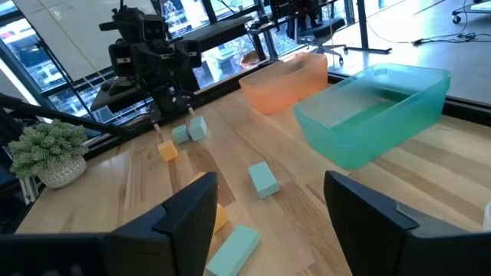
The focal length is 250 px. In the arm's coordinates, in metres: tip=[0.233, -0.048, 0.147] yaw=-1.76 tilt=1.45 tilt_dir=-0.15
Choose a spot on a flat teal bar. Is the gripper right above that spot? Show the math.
Flat teal bar: at (232, 249)
Where the gripper would land: below the picture
Gap right in the picture ~ -0.083 m
Gap up in the picture ~ 0.096 m
Picture right, in the arm's axes = (cos(yaw), sin(yaw)) = (cos(-1.76), sin(-1.76)) = (-0.188, -0.982)
Picture up, in the arm's axes = (-sin(yaw), cos(yaw)) = (0.982, -0.188)
Move = gap right * picture right + gap up * picture up = -0.083 * (-0.188, -0.982) + 0.096 * (0.982, -0.188) = (0.110, 0.063) m
Target = tip + move = (0.233, -0.048) + (0.110, 0.063) = (0.343, 0.015) m
Distance to move = sqrt(0.110**2 + 0.063**2) = 0.127 m
Lined up (within 0.02 m)? 0.127 >= 0.02, so no
